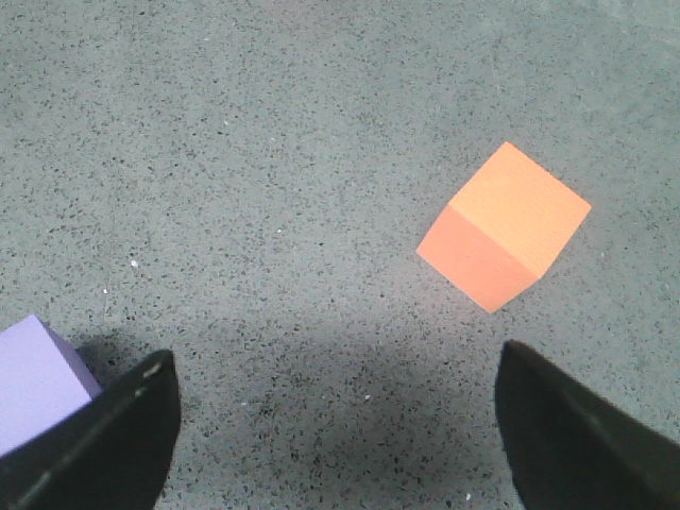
With a gradient filter shading the upper part of the frame, which of the orange cube near (x=505, y=225) or the purple cube near (x=37, y=384) receives heavier shading?
(1) the purple cube
(2) the orange cube
2
Does hugging the left side of the frame give less or more clearance from the purple cube near (x=37, y=384) than hugging the right side?
(1) less
(2) more
1
Reading the image from its right edge, does the orange cube near (x=505, y=225) come later than the purple cube near (x=37, y=384)?
(1) yes
(2) no
2
